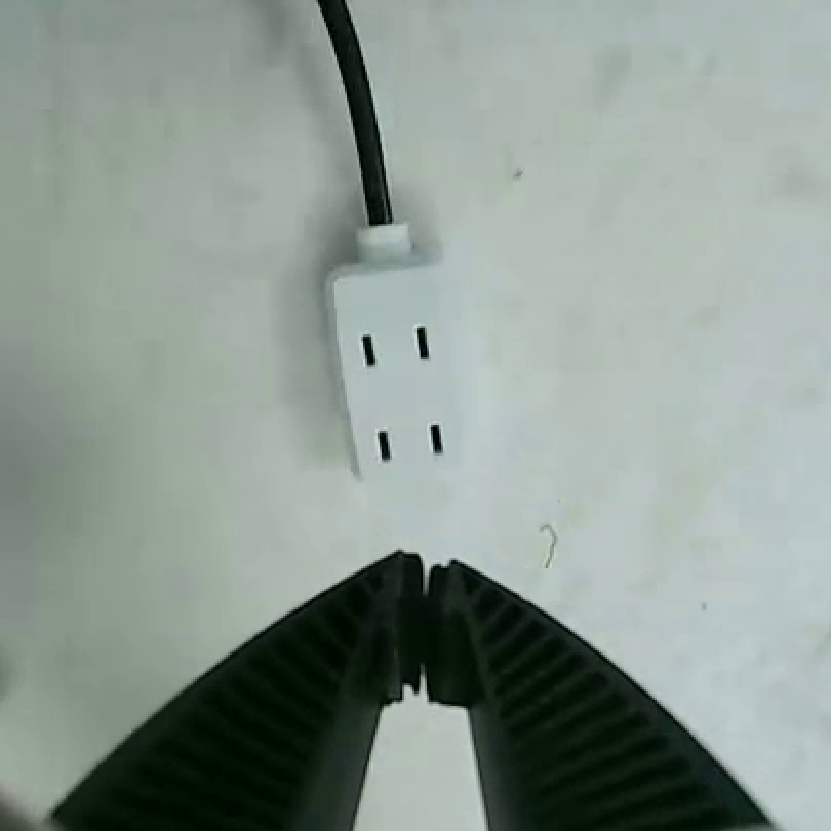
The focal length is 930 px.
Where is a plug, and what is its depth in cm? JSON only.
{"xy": [392, 321], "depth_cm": 23.3}
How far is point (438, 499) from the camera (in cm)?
24.8
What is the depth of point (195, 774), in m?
0.09
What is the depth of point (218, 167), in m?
0.23
